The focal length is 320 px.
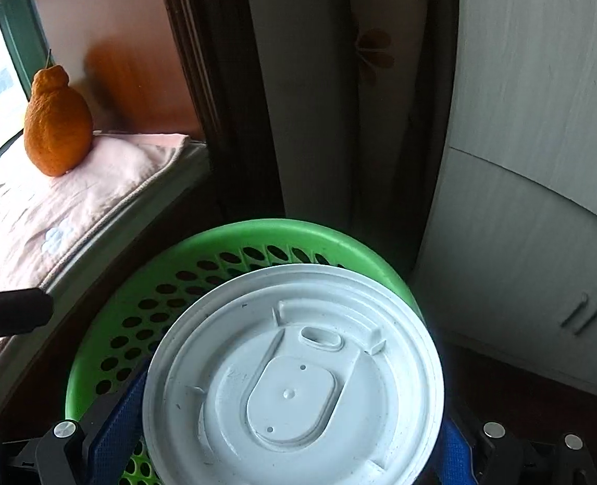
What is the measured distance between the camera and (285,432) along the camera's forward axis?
8.7cm

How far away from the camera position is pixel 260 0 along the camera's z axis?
275mm

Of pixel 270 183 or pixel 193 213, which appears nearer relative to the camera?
pixel 193 213

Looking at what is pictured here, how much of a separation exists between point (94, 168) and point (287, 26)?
0.288 metres

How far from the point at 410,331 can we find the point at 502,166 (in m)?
0.394

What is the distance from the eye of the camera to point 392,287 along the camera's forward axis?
21.3cm

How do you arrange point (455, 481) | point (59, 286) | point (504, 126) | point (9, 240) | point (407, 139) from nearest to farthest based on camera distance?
point (455, 481) < point (59, 286) < point (9, 240) < point (504, 126) < point (407, 139)

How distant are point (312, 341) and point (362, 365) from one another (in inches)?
0.79

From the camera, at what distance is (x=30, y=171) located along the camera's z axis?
0.392 meters

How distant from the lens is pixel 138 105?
1.050ft

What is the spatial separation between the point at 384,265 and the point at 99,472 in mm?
211

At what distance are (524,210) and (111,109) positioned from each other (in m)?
0.595

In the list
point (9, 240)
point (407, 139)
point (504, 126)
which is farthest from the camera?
point (407, 139)

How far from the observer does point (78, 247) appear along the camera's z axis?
225 millimetres

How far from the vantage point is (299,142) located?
45.4 cm

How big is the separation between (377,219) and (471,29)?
490 mm

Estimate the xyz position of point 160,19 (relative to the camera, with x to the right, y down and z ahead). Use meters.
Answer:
(-0.117, -0.205, 0.218)

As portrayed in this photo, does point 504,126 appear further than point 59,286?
Yes

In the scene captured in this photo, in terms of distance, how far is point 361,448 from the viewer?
0.267 ft

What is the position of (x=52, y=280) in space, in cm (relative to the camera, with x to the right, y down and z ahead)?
(-20.0, 2.6, 20.5)

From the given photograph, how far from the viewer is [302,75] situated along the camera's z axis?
402 mm

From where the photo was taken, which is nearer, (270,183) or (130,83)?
(130,83)

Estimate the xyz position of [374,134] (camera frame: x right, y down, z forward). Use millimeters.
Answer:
(143, -204, 567)
